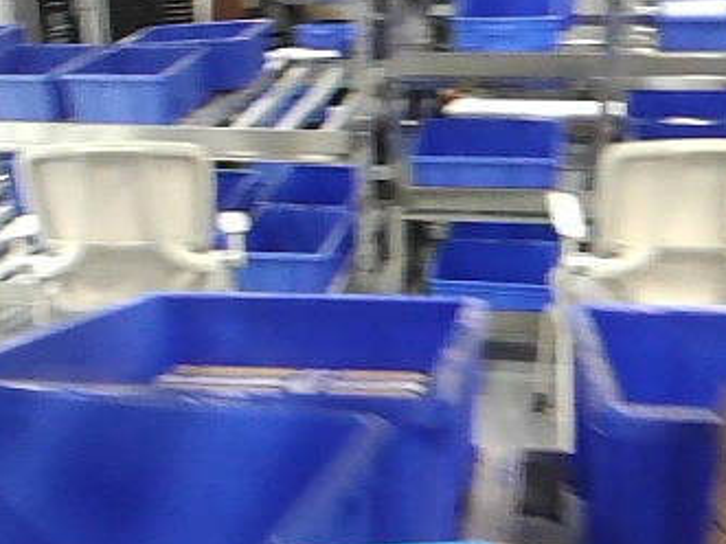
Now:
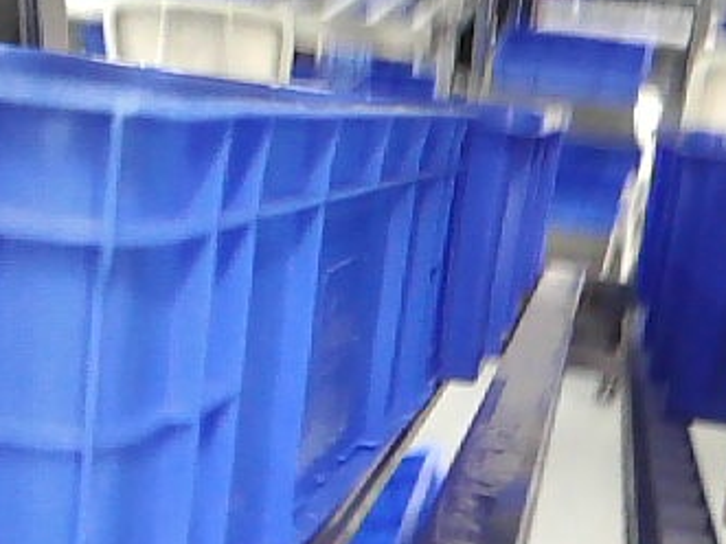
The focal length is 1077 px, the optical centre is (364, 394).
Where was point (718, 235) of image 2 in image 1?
[638, 508]
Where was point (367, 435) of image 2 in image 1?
out of view
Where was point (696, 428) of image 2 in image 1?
out of view
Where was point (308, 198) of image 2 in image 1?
out of view
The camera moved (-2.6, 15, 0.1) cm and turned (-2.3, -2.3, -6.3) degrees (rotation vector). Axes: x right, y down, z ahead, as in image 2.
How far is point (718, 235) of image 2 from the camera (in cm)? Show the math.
In image 1: (638, 508)
Lens distortion: small
With the camera's turn undone = (638, 508) rotated by (2.3, 2.3, 6.3) degrees = (671, 497)
Shift in y = 497 - 235 = 262 px
Pixels from centre = 497 - 394 = 103 px
Depth = (focal length * move down - pixels from centre * move ahead) / shift = (1077 * 15 - 103 * 0.1) / 262 = (16155 - 10.3) / 262 = 16144.7 / 262 = 61.6 cm
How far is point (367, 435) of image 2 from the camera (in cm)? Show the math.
In image 1: out of view, so can't triangulate
Depth: about 53.0 cm
